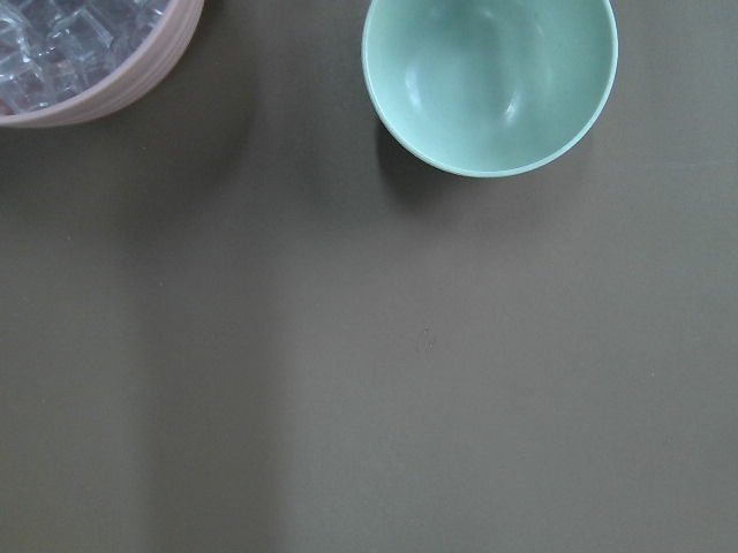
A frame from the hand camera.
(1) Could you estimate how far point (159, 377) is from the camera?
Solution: About 34.9 cm from the camera.
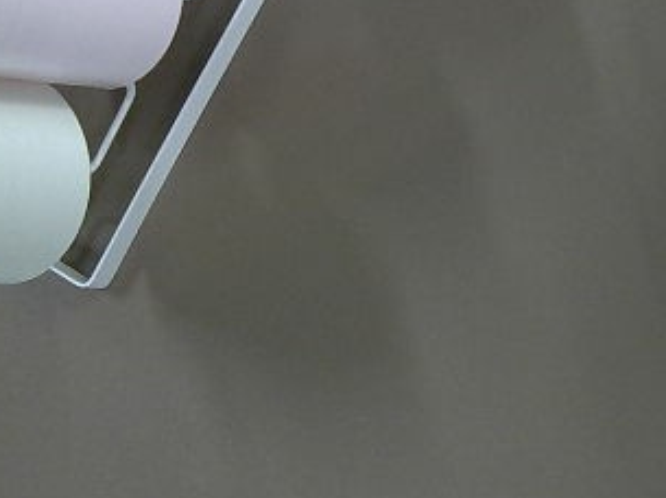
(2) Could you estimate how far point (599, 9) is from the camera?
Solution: About 39.3 cm from the camera.
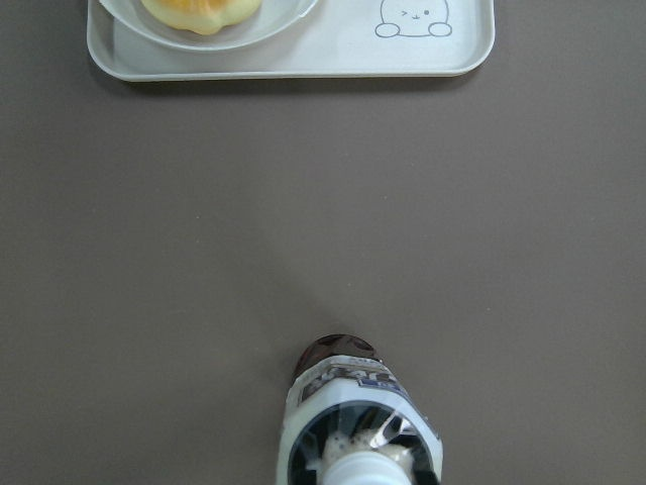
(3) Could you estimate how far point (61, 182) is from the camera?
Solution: About 34.6 cm from the camera.
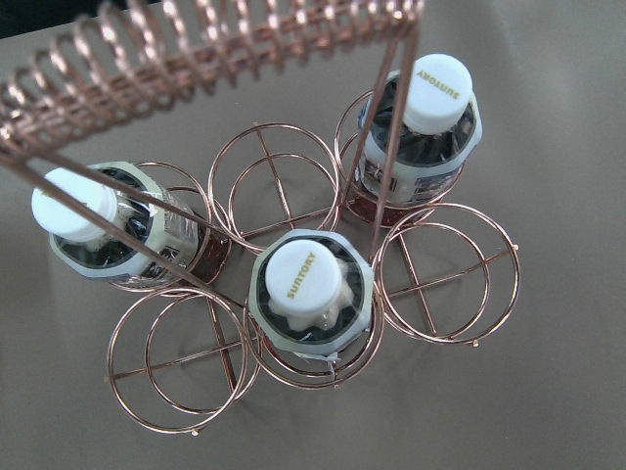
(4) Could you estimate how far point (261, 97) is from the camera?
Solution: About 43.2 cm from the camera.
